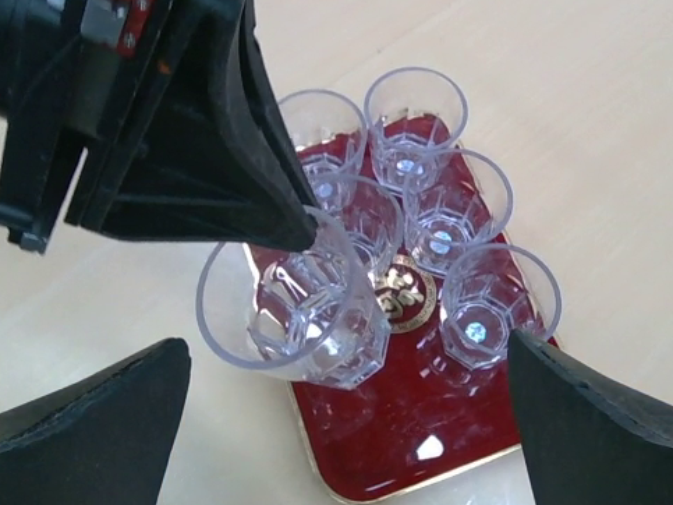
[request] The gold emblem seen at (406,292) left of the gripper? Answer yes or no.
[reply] no
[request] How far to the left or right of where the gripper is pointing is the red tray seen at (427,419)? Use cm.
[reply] 4.3 cm to the right
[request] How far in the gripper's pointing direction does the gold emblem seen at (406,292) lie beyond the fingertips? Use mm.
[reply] 148 mm
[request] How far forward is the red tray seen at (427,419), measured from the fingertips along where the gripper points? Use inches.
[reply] 2.7 in
